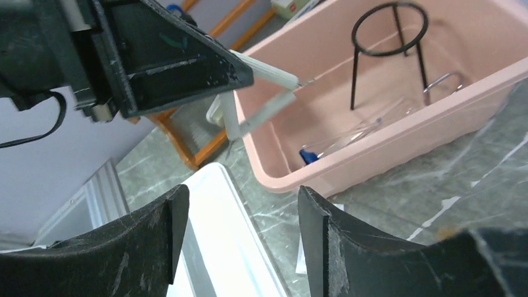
The left/right displacement of the pink tub located at (x=475, y=41) relative to the tool tip is 25.0 cm to the right.
Looking through the camera, the pink tub located at (x=475, y=41) is about 31.3 cm away.
